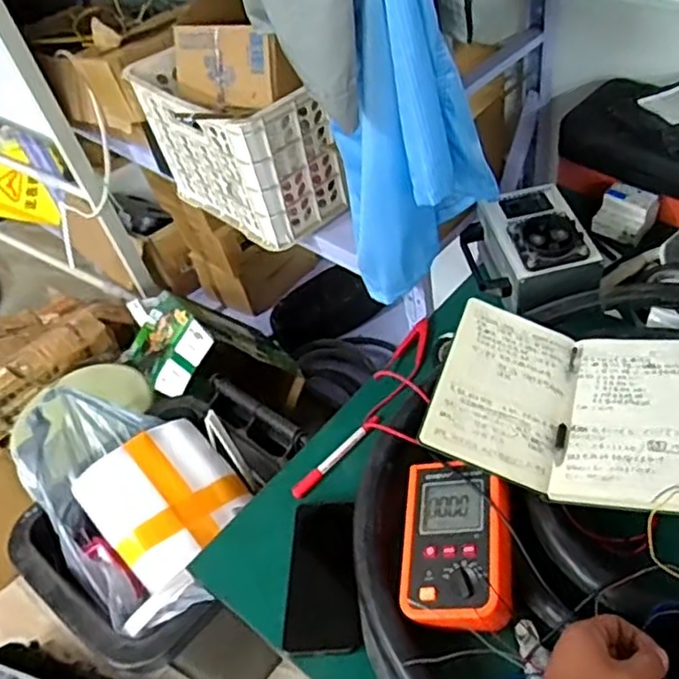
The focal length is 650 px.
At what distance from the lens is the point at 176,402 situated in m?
1.32

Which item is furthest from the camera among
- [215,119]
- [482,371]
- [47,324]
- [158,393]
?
[47,324]

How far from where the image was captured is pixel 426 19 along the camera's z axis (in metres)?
0.69

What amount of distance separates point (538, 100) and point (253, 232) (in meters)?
0.58

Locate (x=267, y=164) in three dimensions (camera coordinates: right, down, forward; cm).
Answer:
(-11.2, -29.4, 112.0)

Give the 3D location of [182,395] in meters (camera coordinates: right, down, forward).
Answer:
(-0.300, 0.110, 1.364)

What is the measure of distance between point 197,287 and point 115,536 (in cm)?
102.4

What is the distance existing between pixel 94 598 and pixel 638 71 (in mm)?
1208

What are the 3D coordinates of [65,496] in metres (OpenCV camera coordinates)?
(-0.453, 0.266, 1.197)

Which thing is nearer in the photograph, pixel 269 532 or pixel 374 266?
pixel 269 532

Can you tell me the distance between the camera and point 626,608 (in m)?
0.58

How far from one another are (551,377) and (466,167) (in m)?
0.31

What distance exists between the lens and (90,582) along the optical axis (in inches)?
44.24

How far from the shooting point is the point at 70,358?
152.1 centimetres

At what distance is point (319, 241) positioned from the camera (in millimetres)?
1287

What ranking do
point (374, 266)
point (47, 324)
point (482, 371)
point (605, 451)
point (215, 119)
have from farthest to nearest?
point (47, 324) → point (215, 119) → point (374, 266) → point (482, 371) → point (605, 451)

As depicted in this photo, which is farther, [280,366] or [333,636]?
[280,366]

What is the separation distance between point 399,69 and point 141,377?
0.98 m

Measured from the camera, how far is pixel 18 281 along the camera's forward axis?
8.413 ft

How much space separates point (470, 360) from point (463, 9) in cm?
37.8

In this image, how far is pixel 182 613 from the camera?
1024 mm

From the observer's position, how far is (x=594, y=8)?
97.3 cm

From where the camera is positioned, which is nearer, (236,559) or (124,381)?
(236,559)
